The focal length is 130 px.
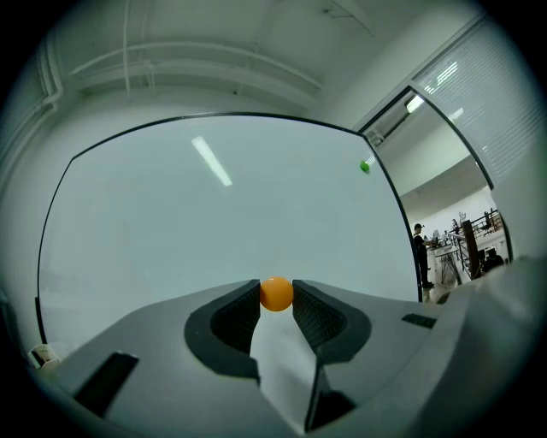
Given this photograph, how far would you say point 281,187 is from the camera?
8.30 inches

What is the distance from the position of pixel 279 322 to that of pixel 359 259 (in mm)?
158

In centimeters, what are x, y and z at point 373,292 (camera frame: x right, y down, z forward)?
(16.8, 12.9, 17.1)

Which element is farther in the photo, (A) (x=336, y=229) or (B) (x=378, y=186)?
(B) (x=378, y=186)

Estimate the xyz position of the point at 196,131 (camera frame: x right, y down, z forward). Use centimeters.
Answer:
(-17.5, -19.2, 22.9)

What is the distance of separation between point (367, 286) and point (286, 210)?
189mm

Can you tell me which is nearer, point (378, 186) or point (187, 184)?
point (187, 184)

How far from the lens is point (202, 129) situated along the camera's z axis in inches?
9.22

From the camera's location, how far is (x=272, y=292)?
97mm

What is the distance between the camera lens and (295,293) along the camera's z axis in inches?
3.78

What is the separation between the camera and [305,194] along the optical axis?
0.21 metres

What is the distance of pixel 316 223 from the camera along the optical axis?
19.9 cm

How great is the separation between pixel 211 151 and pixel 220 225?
14.8 centimetres

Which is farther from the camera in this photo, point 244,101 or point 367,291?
point 244,101

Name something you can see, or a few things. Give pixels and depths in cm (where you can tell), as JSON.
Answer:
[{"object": "whiteboard", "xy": [214, 215], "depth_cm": 17.5}, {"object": "green magnet", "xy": [365, 167], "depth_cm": 27.1}, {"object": "person", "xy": [420, 251]}, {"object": "small round orange magnet", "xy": [277, 294], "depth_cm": 9.7}]

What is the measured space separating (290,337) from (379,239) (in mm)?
230

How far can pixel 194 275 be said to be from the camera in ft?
0.47

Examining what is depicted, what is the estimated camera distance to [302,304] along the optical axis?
0.08 metres
